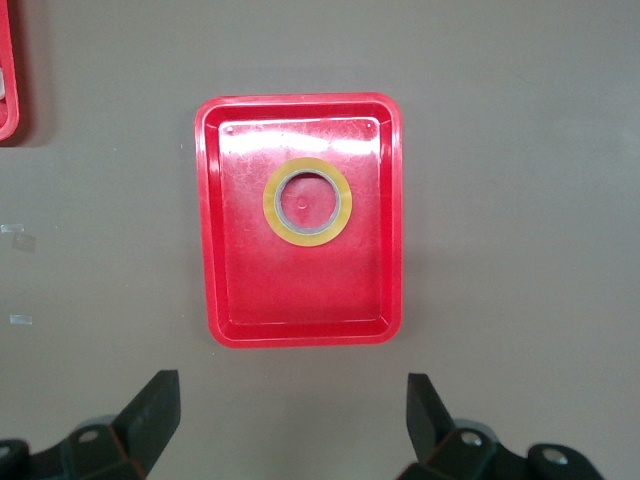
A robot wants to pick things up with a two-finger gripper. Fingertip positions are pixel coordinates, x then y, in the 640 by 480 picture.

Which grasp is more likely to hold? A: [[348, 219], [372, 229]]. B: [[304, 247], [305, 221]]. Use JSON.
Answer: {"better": "B", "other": "finger_hits_object"}

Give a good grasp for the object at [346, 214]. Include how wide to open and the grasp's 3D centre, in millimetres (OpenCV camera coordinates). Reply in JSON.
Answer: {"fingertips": [[265, 174], [292, 191]], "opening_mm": 42, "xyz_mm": [-57, -77, 509]}

